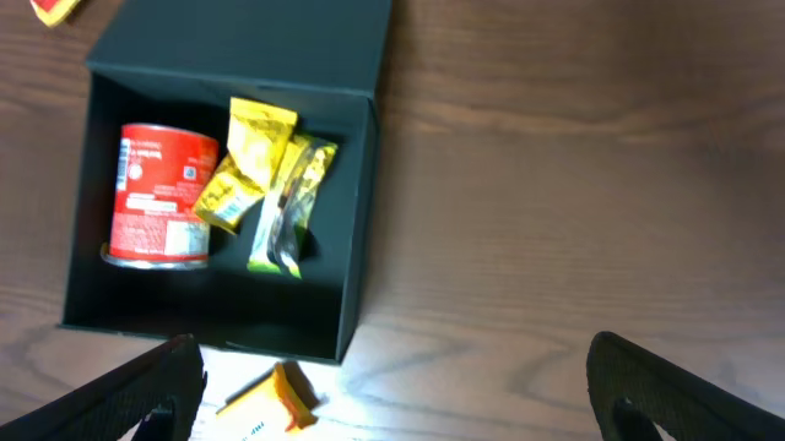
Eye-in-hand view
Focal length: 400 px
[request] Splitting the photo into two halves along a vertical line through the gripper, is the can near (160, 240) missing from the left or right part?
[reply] Right.
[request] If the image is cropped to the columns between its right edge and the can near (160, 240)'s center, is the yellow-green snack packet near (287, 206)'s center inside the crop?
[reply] Yes.
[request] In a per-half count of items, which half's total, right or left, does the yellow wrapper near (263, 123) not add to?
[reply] Right.
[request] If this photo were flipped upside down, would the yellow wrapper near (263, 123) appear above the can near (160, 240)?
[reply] No.
